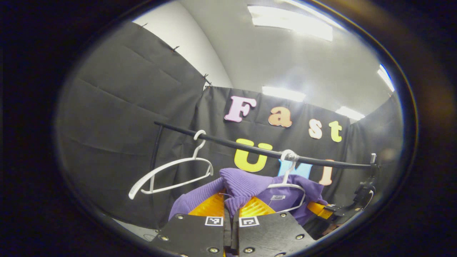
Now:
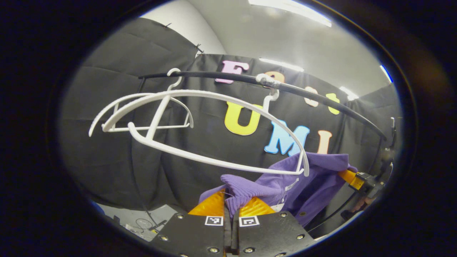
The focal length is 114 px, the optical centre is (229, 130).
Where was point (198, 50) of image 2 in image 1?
[206, 82]
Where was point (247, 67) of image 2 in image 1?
[254, 103]
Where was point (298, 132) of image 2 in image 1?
[303, 166]
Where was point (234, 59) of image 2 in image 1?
[241, 94]
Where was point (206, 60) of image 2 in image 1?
[214, 94]
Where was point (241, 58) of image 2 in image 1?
[248, 92]
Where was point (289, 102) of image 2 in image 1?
[294, 137]
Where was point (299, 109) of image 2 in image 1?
[303, 143]
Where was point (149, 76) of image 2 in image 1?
[168, 127]
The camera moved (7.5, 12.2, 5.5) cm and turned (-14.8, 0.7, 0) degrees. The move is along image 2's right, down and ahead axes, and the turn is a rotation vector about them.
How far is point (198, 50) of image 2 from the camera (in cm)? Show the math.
Same point in image 1: (206, 82)
Lens distortion: too large to triangulate
Depth ≈ 113.2 cm
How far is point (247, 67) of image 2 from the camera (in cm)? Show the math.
Same point in image 1: (254, 103)
Lens distortion: too large to triangulate
Depth ≈ 100.4 cm
